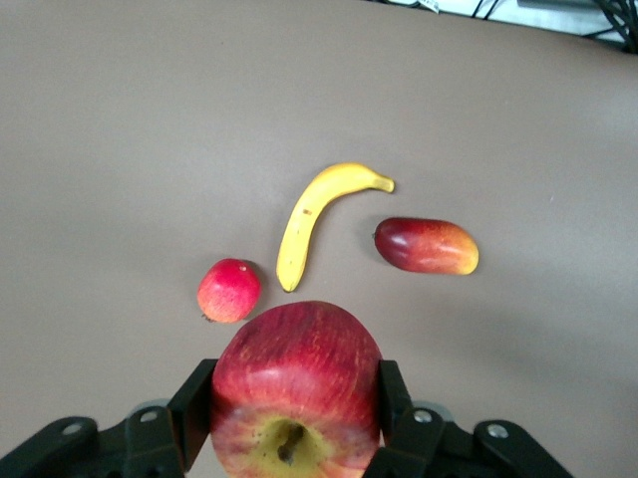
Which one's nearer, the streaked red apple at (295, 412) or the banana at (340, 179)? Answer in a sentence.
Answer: Comparing how far the streaked red apple at (295, 412) and the banana at (340, 179) are from the camera, the nearer is the streaked red apple.
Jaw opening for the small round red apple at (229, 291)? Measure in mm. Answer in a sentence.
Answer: The small round red apple at (229, 291) is roughly 80 millimetres across.
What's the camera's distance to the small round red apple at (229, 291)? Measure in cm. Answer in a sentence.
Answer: Seen from the camera, the small round red apple at (229, 291) lies at a depth of 45.8 centimetres.
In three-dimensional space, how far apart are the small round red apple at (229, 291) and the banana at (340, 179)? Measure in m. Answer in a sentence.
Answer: The vector from the small round red apple at (229, 291) to the banana at (340, 179) has a length of 0.187 metres.
